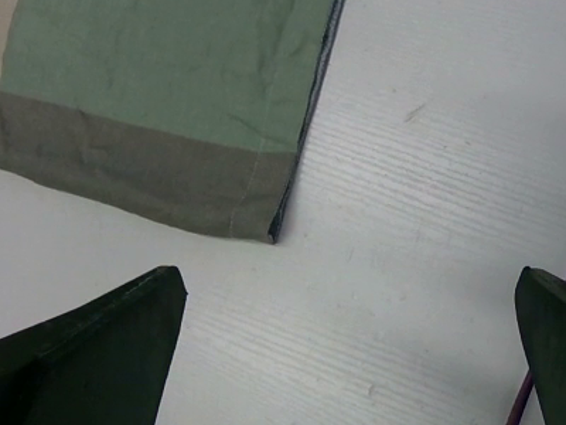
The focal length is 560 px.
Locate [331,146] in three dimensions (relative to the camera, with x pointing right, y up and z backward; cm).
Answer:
(2.7, 3.6, -30.4)

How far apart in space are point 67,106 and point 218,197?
0.12 meters

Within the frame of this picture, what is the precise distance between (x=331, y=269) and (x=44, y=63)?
0.736 ft

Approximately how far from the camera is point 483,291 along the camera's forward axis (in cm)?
27.1

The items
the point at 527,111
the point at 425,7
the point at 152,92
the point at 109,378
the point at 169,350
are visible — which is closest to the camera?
the point at 109,378

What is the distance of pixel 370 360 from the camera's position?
289mm

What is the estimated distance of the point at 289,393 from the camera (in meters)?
0.30

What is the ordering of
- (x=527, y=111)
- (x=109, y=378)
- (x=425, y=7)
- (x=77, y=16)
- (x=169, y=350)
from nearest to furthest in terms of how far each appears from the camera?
(x=109, y=378) < (x=169, y=350) < (x=527, y=111) < (x=425, y=7) < (x=77, y=16)

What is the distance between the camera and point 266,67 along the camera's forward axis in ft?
1.03

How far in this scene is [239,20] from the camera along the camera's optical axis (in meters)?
0.32

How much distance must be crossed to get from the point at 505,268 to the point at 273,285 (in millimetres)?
123

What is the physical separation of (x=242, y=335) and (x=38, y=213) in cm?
15.5

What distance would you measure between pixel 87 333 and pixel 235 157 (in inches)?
8.63

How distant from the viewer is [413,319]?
0.28m

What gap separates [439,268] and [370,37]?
13.0 centimetres

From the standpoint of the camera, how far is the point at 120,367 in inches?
4.55

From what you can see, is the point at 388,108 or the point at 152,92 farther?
the point at 152,92

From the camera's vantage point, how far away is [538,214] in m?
0.27

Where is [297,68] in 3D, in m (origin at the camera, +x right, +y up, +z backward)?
(0.009, 0.080, -0.309)

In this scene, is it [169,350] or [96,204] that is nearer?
[169,350]

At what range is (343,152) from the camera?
0.30m

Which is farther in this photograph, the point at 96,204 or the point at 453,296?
the point at 96,204

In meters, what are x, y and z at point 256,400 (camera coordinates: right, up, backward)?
(-0.014, -0.102, -0.308)
